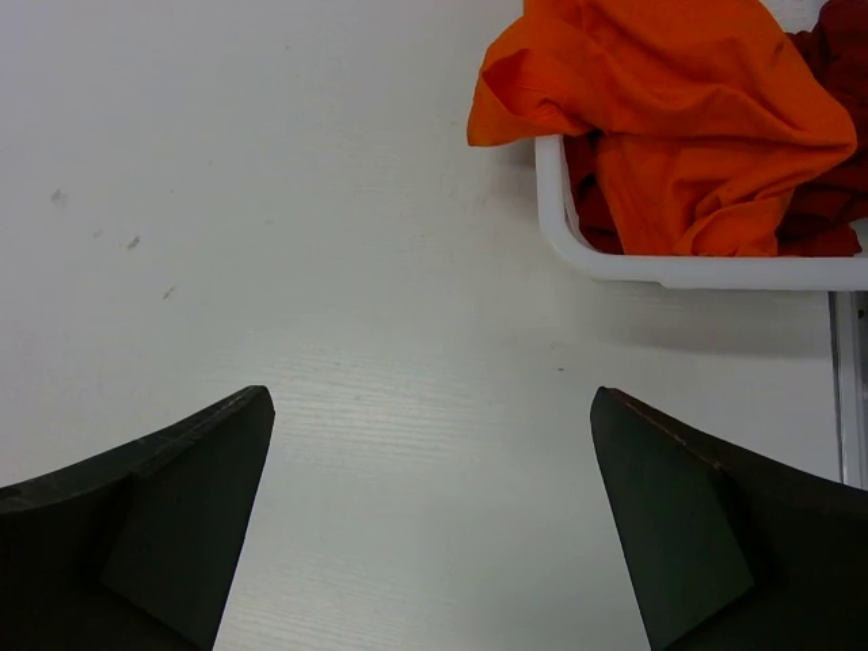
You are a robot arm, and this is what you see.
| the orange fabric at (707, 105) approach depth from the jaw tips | 19.7 centimetres |
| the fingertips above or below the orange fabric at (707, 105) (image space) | below |
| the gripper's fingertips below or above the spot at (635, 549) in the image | above |
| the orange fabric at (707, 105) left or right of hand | right |
